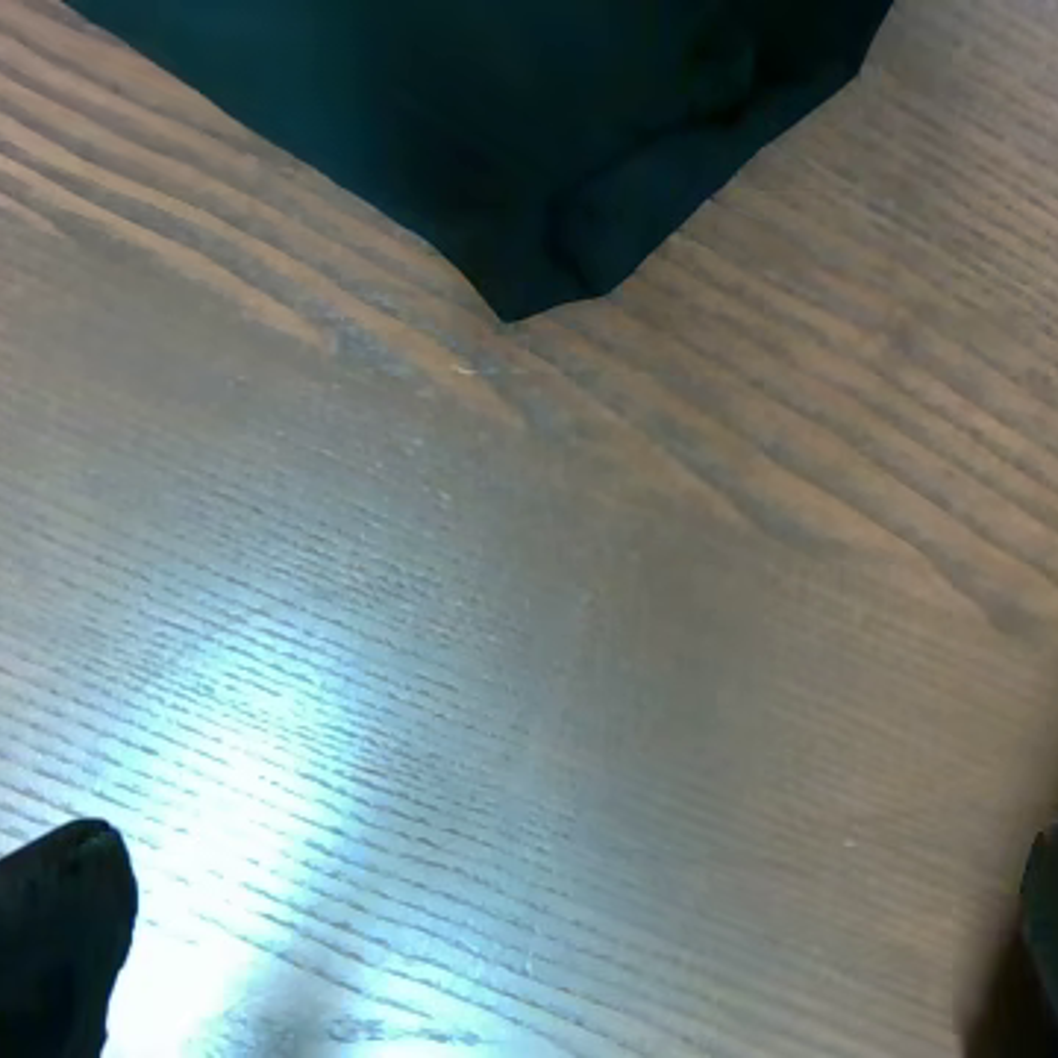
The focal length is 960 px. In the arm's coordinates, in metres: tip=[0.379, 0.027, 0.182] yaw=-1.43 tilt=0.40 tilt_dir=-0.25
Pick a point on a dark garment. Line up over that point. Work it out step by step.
Dark garment: at (533, 121)
Going straight down, the gripper lands at: (478, 584)
Offset right in the image ≈ 0.011 m
Offset up in the image ≈ 0.120 m
Image right, in the arm's axes = (cos(yaw), sin(yaw)) = (cos(-1.43), sin(-1.43)) = (0.140, -0.990)
Image up, in the arm's axes = (-sin(yaw), cos(yaw)) = (0.990, 0.140)
Move = offset right · image right + offset up · image up = 0.011 · (0.140, -0.990) + 0.120 · (0.990, 0.140) = (0.120, 0.006) m
Target = tip + move = (0.379, 0.027) + (0.120, 0.006) = (0.499, 0.033) m
Distance to move = √(0.120² + 0.006²) = 0.120 m
Lined up already (within 0.02 m)? 0.120 ≥ 0.02, so no
